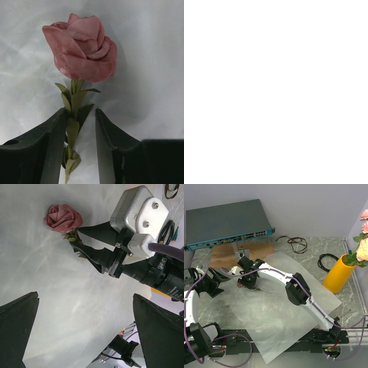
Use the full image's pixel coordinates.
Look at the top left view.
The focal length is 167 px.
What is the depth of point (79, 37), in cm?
10.0
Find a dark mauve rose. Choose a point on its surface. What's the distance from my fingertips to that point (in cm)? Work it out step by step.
Where the fingertips would meet: at (80, 112), depth ≈ 14.9 cm
Dark mauve rose: at (82, 47), depth ≈ 10.2 cm
Ahead = object depth − fingertip depth = 10.2 − 14.9 = -4.7 cm
Right of the fingertips ≈ 0.3 cm
Down from the fingertips ≈ -4.5 cm
Total distance = √(ahead² + right² + down²) = √((-4.7)² + 0.3² + (-4.5)²) = 6.5 cm
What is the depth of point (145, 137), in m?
0.159
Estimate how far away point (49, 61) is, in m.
0.135
